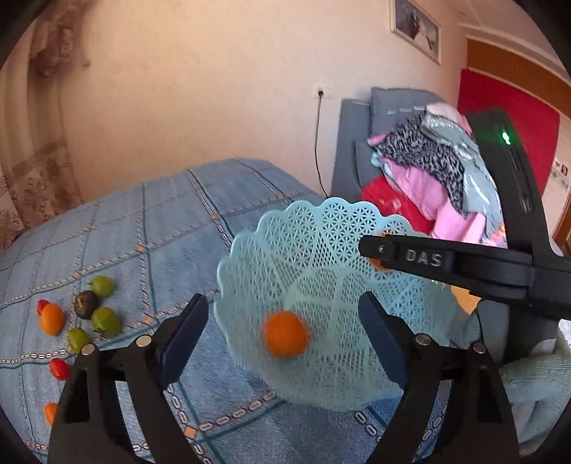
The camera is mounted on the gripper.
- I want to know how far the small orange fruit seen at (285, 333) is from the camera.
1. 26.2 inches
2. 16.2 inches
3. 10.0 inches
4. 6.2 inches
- 4
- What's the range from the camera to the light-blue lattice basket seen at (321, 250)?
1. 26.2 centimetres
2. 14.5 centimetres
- 1
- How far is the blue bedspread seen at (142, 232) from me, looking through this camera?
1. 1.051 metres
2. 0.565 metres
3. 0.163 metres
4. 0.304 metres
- 4
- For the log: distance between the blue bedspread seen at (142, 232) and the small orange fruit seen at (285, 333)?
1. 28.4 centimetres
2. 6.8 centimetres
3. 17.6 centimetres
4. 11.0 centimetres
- 1
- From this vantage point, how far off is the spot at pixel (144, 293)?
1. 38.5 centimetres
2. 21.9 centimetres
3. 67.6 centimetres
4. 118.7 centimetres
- 2
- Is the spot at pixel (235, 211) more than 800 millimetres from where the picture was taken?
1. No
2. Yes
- 1
